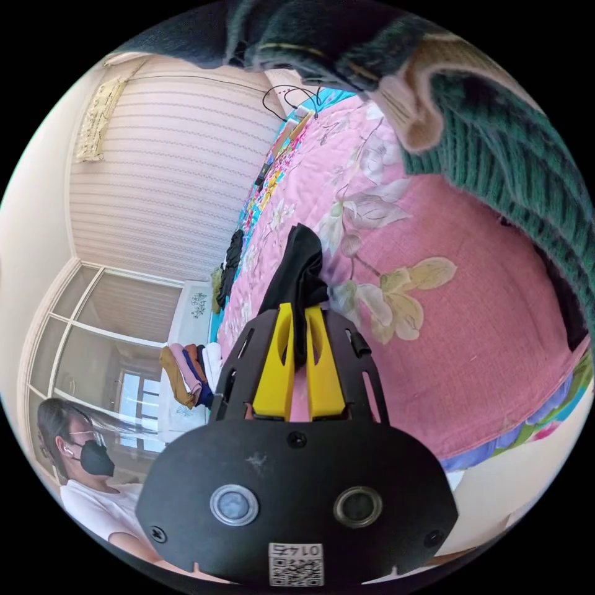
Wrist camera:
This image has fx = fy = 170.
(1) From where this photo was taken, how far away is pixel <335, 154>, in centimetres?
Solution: 29.1cm, roughly.
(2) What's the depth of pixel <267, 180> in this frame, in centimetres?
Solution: Roughly 88.1cm from the viewpoint.
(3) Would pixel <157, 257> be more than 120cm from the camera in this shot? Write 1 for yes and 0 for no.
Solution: 1
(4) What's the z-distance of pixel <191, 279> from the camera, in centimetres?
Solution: Around 237.7cm.
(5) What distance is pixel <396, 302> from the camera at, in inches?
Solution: About 5.7in from the camera.
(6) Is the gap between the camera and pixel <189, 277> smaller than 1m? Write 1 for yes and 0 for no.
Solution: 0
